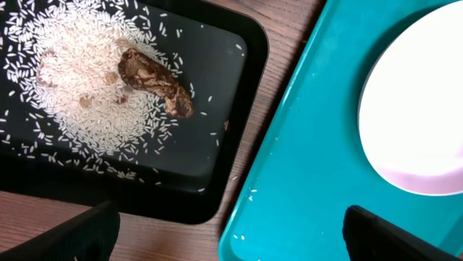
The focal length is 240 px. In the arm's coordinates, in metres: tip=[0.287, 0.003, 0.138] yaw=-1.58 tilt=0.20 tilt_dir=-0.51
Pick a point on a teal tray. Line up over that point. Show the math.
Teal tray: pixel (312, 177)
Where the gripper would land: (217, 125)
Gap right in the picture ≈ 0.106 m
Gap up in the picture ≈ -0.061 m
Picture right, in the arm's axes = (cos(yaw), sin(yaw)) = (cos(-1.58), sin(-1.58)) = (-0.009, -1.000)
Picture up, in the arm's axes = (-sin(yaw), cos(yaw)) = (1.000, -0.009)
Move = gap right × picture right + gap up × picture up = 0.106 × (-0.009, -1.000) + (-0.061) × (1.000, -0.009) = (-0.062, -0.105) m
Target = tip + move = (0.287, 0.003) + (-0.062, -0.105) = (0.225, -0.102) m
Length of the move = √((-0.062)² + (-0.105)²) = 0.122 m
Lined up already (within 0.02 m)? 0.122 ≥ 0.02, so no
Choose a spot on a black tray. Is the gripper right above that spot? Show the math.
Black tray: pixel (193, 165)
Where the gripper would land: (217, 125)
Gap right in the picture ≈ -0.025 m
Gap up in the picture ≈ -0.042 m
Picture right, in the arm's axes = (cos(yaw), sin(yaw)) = (cos(-1.58), sin(-1.58)) = (-0.009, -1.000)
Picture up, in the arm's axes = (-sin(yaw), cos(yaw)) = (1.000, -0.009)
Move = gap right × picture right + gap up × picture up = -0.025 × (-0.009, -1.000) + (-0.042) × (1.000, -0.009) = (-0.042, 0.025) m
Target = tip + move = (0.287, 0.003) + (-0.042, 0.025) = (0.245, 0.028) m
Length of the move = √((-0.042)² + 0.025²) = 0.049 m
Lined up (within 0.02 m)? 0.049 ≥ 0.02, so no
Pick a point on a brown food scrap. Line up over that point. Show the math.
Brown food scrap: pixel (143, 73)
Where the gripper would land: (217, 125)
Gap right in the picture ≈ -0.059 m
Gap up in the picture ≈ 0.050 m
Picture right, in the arm's axes = (cos(yaw), sin(yaw)) = (cos(-1.58), sin(-1.58)) = (-0.009, -1.000)
Picture up, in the arm's axes = (-sin(yaw), cos(yaw)) = (1.000, -0.009)
Move = gap right × picture right + gap up × picture up = -0.059 × (-0.009, -1.000) + 0.050 × (1.000, -0.009) = (0.051, 0.059) m
Target = tip + move = (0.287, 0.003) + (0.051, 0.059) = (0.338, 0.062) m
Length of the move = √(0.051² + 0.059²) = 0.078 m
Lined up already (within 0.02 m)? 0.078 ≥ 0.02, so no
